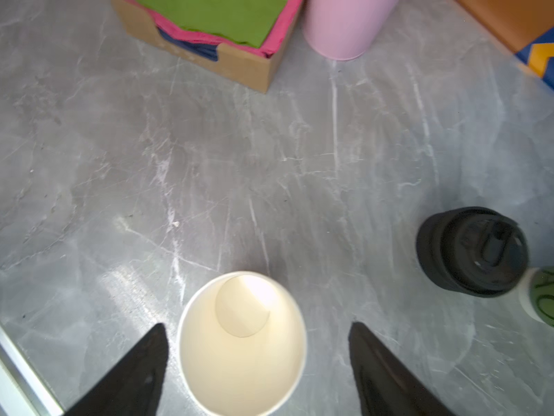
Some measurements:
- the surface at (421, 21) ↔ the cup at pixel (242, 342) distance (cm): 48
- camera range to the table at pixel (185, 162) (cm): 28
- depth to the cup at pixel (242, 342) (cm): 25
- distance between the table at pixel (185, 162) and the surface at (524, 14) (cm): 52
- lens-to-surface at (210, 77) distance (cm): 30
- more distant of the surface at (372, 259) / the surface at (156, 353): surface at (372, 259)
- the surface at (524, 14) camera depth (cm): 37
- the surface at (421, 21) z distance from camera (cm): 36
